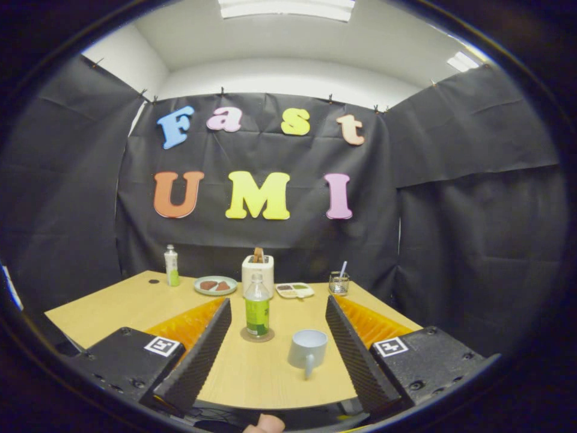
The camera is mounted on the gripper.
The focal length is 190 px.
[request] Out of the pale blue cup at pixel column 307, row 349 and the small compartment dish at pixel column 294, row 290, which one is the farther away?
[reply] the small compartment dish
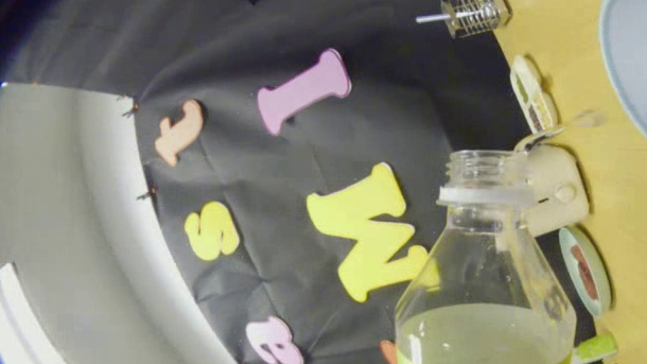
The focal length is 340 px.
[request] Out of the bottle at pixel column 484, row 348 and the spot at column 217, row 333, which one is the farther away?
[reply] the spot at column 217, row 333
